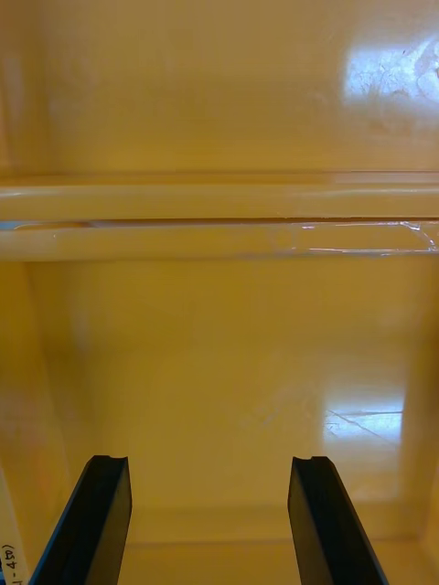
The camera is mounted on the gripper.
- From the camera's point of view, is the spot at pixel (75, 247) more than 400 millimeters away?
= nope
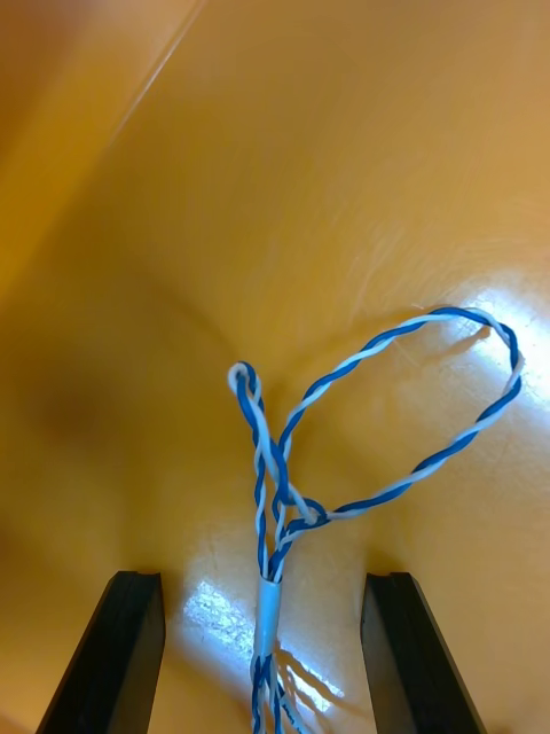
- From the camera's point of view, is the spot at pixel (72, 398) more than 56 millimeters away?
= yep
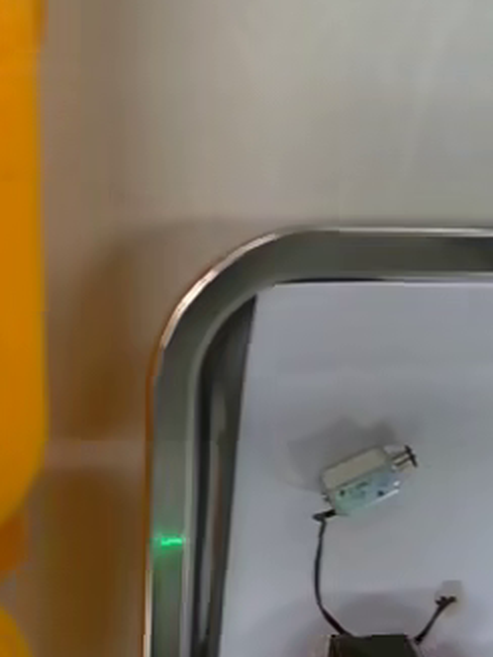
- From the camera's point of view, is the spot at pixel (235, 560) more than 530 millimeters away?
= nope
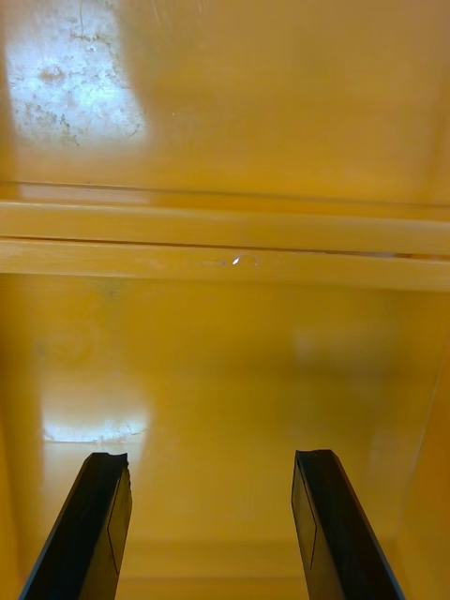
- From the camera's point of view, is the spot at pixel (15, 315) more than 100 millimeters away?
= yep
